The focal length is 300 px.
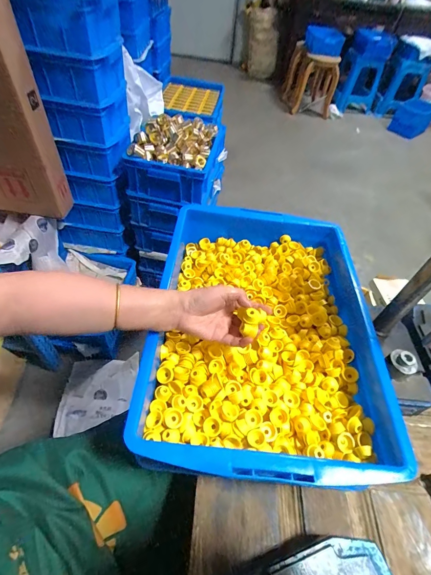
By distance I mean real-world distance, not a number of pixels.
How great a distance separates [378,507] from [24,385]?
1.03m

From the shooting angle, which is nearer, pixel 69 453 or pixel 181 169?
pixel 69 453

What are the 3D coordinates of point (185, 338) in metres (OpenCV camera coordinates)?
(-0.049, 0.084, 0.493)

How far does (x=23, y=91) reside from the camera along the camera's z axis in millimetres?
625

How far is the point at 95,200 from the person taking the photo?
982mm

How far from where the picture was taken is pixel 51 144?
771 mm

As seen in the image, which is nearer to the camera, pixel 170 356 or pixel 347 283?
pixel 170 356

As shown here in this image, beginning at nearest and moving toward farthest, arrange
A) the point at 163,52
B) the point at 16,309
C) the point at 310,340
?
1. the point at 16,309
2. the point at 310,340
3. the point at 163,52

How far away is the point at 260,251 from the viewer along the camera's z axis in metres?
0.67

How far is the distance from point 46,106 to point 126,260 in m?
0.56

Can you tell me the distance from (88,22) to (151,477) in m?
0.92

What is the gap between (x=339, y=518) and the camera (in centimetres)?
41.8

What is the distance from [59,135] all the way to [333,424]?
0.94m

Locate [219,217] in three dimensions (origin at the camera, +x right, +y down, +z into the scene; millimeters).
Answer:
(8, -148, 634)

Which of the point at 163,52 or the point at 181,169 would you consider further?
the point at 163,52

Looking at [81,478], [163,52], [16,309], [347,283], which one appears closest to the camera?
[16,309]

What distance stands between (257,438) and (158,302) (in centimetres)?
22.7

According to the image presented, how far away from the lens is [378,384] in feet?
1.47

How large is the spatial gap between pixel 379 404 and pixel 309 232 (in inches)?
14.80

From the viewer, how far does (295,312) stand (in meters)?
0.57

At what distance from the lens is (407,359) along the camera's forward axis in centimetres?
48.4

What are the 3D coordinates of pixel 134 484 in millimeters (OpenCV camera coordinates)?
(-119, 290, 443)

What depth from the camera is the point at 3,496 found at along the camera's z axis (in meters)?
0.36
